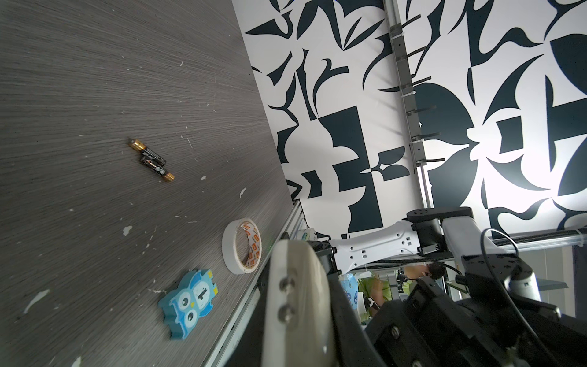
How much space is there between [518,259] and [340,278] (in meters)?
0.640

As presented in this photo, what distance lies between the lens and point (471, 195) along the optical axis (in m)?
0.667

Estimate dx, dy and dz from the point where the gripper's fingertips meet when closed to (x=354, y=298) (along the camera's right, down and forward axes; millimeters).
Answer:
(215, 409, 723)

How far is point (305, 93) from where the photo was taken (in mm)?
699

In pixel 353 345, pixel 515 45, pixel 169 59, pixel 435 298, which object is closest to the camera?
pixel 353 345

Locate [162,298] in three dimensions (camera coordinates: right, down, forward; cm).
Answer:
(-15.9, 13.3, 23.6)

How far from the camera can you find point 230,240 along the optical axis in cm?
34.8

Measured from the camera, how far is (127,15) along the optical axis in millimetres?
275

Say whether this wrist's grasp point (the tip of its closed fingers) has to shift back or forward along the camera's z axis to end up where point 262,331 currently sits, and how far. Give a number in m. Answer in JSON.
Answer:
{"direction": "back", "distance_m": 0.031}

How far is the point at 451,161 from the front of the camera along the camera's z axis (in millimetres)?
656

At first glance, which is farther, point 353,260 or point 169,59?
point 353,260

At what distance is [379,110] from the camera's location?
66.5 cm

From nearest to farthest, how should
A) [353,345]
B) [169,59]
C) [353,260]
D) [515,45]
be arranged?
[353,345] → [169,59] → [353,260] → [515,45]

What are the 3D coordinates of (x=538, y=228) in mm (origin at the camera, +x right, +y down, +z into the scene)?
(751, 160, 648)

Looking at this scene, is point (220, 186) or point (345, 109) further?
point (345, 109)

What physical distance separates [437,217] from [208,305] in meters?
0.457

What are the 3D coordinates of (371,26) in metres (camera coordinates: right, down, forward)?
(0.210, -0.418, 0.616)

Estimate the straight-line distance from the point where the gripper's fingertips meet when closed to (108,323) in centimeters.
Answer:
21.5

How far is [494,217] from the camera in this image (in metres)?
0.667

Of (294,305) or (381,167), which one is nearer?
(294,305)

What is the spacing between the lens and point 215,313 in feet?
1.001

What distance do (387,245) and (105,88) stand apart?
0.519m

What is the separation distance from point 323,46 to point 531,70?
0.584m

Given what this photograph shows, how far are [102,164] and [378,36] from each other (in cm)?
70.9

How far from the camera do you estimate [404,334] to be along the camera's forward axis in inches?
5.79

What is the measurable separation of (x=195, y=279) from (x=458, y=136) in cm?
76.4

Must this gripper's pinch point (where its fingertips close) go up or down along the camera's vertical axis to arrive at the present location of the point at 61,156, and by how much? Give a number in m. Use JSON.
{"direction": "up", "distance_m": 0.066}
